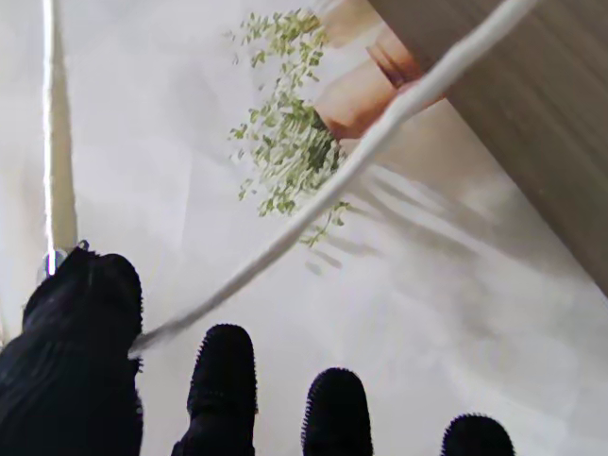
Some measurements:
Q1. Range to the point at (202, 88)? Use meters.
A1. 0.588 m

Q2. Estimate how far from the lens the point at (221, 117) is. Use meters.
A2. 0.569 m

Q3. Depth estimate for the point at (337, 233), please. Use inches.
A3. 20.0 in

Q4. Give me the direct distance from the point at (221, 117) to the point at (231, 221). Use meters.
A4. 0.124 m

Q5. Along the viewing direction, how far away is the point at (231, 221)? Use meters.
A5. 0.528 m

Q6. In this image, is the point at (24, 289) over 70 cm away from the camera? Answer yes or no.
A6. no

